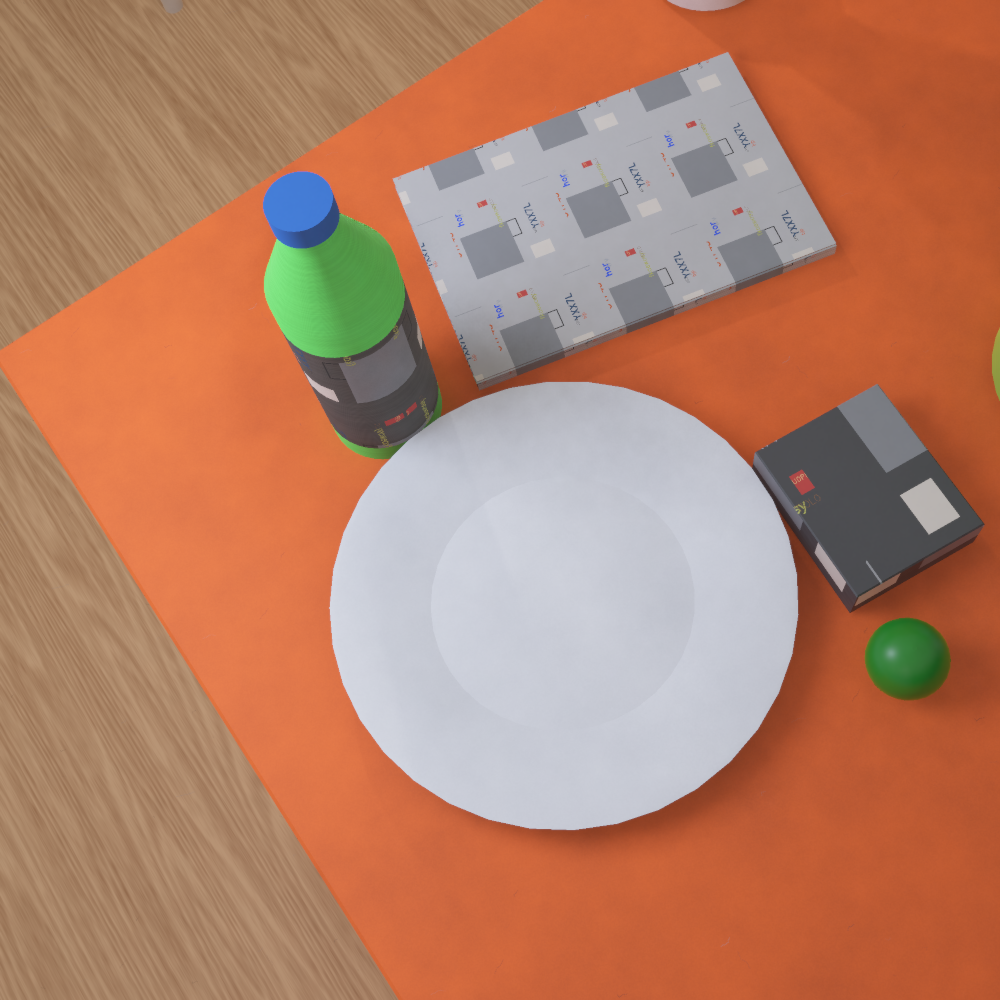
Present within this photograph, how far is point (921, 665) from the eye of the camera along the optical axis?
62.5 centimetres

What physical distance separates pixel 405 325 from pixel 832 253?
0.864ft

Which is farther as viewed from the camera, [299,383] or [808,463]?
[299,383]

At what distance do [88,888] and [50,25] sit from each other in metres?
1.249

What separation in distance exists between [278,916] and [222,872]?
82 millimetres

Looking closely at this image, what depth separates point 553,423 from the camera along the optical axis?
71.9 cm

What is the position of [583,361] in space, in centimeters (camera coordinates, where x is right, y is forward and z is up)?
(4.7, 74.5, 7.7)

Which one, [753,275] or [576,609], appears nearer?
[576,609]

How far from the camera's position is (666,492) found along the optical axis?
2.307 feet

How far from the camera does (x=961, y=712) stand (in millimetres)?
653

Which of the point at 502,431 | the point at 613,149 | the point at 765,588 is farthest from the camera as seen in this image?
the point at 613,149

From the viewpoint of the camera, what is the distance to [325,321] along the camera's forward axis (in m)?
0.601

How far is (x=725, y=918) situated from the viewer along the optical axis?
0.630 m

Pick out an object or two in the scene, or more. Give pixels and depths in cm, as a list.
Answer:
- bottle (347, 318): 60.1 cm
- book (610, 219): 76.7 cm

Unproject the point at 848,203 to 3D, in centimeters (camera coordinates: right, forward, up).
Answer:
(19.9, 76.4, 17.0)

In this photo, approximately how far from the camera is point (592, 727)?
665 mm

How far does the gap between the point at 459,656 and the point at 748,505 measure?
0.168 m

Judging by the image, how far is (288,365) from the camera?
0.765m
